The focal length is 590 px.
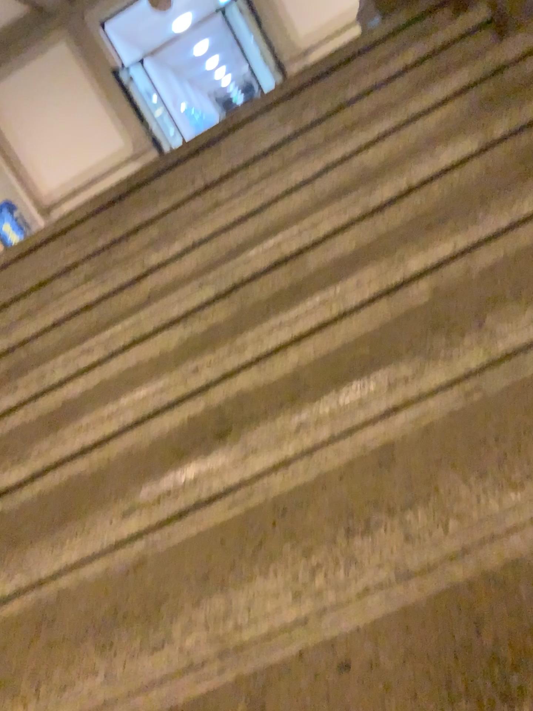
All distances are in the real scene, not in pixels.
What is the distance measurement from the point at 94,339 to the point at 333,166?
3.42 feet

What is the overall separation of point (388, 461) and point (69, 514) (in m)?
0.88

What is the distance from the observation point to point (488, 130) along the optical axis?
70.8 inches

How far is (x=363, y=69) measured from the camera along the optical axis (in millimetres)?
2428

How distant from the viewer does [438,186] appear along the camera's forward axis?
1.80 meters

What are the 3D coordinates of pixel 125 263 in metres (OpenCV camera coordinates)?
(-0.56, -0.34, 2.38)

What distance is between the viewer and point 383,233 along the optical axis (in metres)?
1.76

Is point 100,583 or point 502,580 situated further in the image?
point 100,583

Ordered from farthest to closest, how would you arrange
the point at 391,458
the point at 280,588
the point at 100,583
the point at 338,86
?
the point at 338,86 → the point at 100,583 → the point at 391,458 → the point at 280,588

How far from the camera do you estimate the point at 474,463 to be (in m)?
1.16

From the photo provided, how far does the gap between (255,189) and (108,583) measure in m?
1.45

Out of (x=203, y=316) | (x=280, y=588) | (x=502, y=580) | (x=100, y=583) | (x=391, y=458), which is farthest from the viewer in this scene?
(x=203, y=316)

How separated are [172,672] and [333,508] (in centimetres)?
49

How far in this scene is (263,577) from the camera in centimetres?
120

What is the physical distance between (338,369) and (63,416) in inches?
37.7

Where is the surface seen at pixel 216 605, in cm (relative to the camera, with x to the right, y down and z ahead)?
(-10, 52, 120)

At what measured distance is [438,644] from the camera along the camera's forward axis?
1035 mm

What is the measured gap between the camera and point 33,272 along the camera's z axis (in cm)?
267

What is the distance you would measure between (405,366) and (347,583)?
499 mm

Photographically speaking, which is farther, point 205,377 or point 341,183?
point 341,183

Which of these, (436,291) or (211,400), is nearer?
(436,291)

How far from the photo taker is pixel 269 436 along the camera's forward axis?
144 centimetres

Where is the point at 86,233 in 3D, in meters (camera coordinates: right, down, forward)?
(-0.82, -0.53, 2.72)
